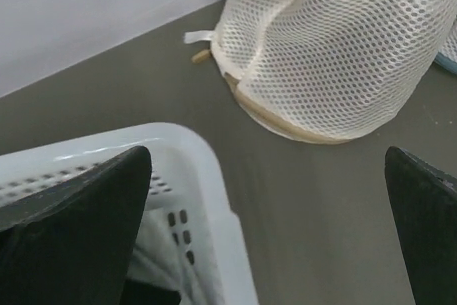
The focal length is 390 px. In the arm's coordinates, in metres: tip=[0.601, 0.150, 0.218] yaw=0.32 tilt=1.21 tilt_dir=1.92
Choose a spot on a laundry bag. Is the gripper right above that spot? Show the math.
Laundry bag: at (340, 11)
Where the gripper would land: (285, 199)
Gap right in the picture ≈ 0.042 m
Gap up in the picture ≈ 0.113 m
Picture right, in the arm's axes = (cos(yaw), sin(yaw)) = (cos(0.32), sin(0.32)) = (0.949, 0.315)
Picture up, in the arm's axes = (-sin(yaw), cos(yaw)) = (-0.315, 0.949)
Move = gap right × picture right + gap up × picture up = 0.042 × (0.949, 0.315) + 0.113 × (-0.315, 0.949) = (0.004, 0.120) m
Target = tip + move = (0.601, 0.150) + (0.004, 0.120) = (0.605, 0.270) m
Distance to move = √(0.004² + 0.120²) = 0.120 m
Lined up (within 0.02 m)? 0.120 ≥ 0.02, so no
